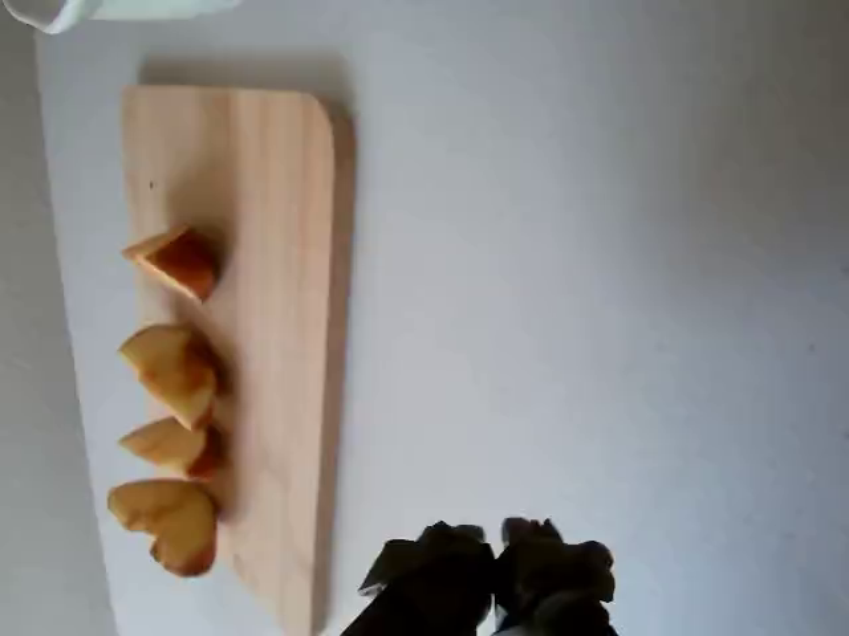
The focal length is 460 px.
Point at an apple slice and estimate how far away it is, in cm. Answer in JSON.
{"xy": [175, 257], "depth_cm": 18.0}
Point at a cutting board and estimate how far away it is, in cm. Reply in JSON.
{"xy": [248, 166], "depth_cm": 16.1}
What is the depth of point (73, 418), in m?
0.468
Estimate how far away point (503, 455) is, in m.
0.135
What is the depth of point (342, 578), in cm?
20.5
